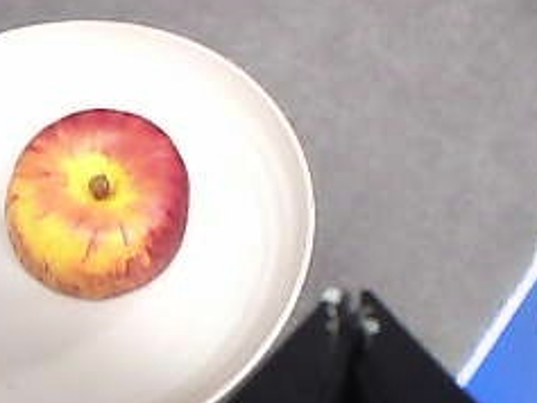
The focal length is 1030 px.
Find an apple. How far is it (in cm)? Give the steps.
Pixel: (98, 191)
Opposite edges: (97, 109), (97, 297)
Span in pixels = 297 - 109 = 188 px
Actual span ≈ 7.5 cm
Distance from the camera = focal length · actual span / span in pixels = 1030 · 7.5 / 188 = 41.1 cm
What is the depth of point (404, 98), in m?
0.49
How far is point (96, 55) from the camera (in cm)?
47.4
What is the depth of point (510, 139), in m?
0.48
